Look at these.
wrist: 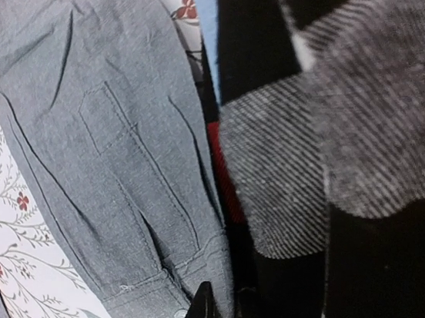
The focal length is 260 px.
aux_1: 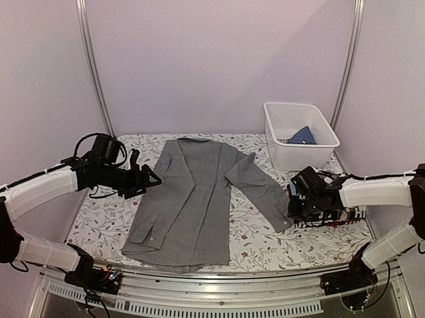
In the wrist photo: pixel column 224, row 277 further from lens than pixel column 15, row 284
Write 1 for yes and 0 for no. 0
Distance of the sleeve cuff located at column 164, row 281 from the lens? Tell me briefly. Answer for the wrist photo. Estimated at 117 mm.
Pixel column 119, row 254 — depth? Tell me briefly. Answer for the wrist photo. Its depth is about 123 mm.
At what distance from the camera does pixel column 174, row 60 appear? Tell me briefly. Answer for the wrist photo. Depth: 115 mm.
